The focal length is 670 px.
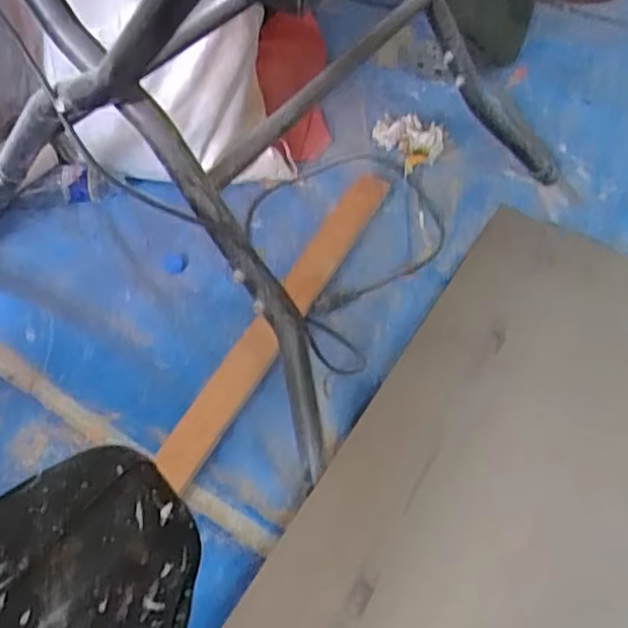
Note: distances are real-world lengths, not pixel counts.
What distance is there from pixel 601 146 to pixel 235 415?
904 millimetres

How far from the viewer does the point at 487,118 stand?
1082 mm

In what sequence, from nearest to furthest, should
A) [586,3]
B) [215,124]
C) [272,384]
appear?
1. [272,384]
2. [215,124]
3. [586,3]

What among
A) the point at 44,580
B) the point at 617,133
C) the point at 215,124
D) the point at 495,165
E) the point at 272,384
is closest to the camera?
the point at 44,580

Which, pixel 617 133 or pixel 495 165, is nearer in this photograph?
pixel 495 165

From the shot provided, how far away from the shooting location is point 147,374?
88.0 centimetres

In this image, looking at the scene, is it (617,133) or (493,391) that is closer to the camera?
(493,391)

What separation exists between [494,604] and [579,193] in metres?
0.761

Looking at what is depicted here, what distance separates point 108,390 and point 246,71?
528mm

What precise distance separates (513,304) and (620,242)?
30.4 cm

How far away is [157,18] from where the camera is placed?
462 mm

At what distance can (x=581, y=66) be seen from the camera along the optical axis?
1.440m

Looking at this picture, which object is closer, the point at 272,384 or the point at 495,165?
the point at 272,384

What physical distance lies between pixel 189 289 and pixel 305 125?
14.92 inches

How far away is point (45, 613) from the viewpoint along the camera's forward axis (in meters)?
0.385

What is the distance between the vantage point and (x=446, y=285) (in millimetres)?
978

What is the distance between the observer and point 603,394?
888mm

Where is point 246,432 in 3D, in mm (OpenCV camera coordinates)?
(-83, 144, 813)

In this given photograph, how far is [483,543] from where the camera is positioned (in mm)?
726

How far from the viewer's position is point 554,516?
0.790m

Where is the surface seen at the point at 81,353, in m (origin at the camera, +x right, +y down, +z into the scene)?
(-0.313, 0.053, 0.897)

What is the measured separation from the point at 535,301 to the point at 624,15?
1042 millimetres

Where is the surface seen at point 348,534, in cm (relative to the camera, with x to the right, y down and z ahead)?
(3.5, 22.5, 69.0)
